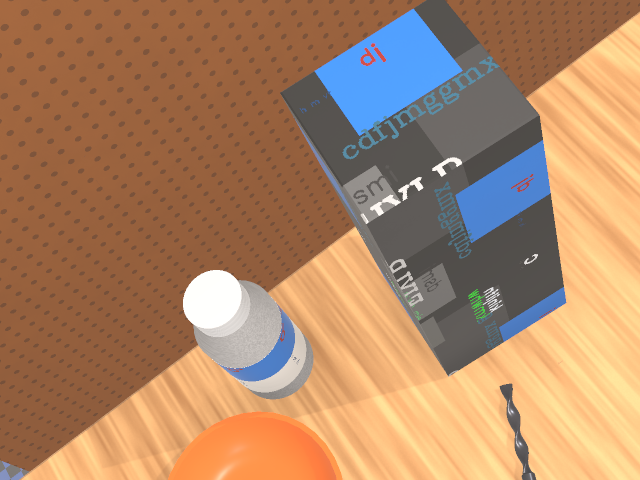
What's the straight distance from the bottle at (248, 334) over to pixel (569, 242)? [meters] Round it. The distance separating the bottle at (248, 334) and pixel (569, 242) is roughly 0.19 metres.
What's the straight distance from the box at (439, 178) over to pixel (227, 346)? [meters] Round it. The distance separating the box at (439, 178) and pixel (227, 346) is roughly 0.17 metres.
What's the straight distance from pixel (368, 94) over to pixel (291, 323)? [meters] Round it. The distance separating pixel (368, 94) and pixel (291, 323) is roughly 0.18 metres.
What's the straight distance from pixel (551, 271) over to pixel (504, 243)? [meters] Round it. The distance separating pixel (551, 271) and pixel (504, 243) is roughly 0.06 metres.
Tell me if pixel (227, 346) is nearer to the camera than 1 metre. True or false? True
